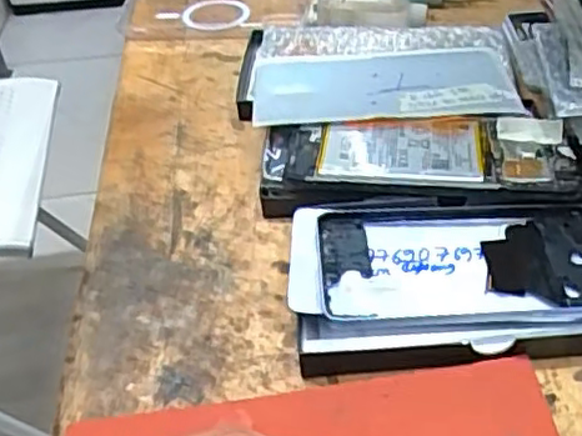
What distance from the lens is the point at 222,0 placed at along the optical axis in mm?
632

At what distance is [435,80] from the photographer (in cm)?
47.9

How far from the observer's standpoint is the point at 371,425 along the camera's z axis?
321 millimetres

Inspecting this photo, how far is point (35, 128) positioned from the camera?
102.8 cm

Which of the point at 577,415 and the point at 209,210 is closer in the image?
the point at 577,415

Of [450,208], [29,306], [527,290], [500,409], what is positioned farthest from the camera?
[29,306]

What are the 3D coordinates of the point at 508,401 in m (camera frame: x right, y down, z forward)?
(0.095, 0.080, 0.323)

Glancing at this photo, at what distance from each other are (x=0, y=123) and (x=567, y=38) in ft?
2.715

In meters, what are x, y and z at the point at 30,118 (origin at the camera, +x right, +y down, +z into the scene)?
(-0.343, -0.135, 1.049)

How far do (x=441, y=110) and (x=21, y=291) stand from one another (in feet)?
3.579

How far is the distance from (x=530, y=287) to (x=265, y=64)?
0.776 feet

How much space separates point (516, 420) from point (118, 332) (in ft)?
0.627

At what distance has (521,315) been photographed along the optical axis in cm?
35.0

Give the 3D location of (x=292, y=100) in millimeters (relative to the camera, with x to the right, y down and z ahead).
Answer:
(2, -73, 469)

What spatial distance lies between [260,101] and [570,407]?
0.263 meters

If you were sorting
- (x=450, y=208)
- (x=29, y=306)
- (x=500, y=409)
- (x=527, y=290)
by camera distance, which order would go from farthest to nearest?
(x=29, y=306), (x=450, y=208), (x=527, y=290), (x=500, y=409)

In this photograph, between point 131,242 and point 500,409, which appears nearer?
point 500,409

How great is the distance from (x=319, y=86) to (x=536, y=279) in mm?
192

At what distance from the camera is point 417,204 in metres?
0.405

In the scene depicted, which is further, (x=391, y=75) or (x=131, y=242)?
(x=391, y=75)

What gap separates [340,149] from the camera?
435 millimetres

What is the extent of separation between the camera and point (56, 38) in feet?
6.385

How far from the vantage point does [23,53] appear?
197.1 centimetres
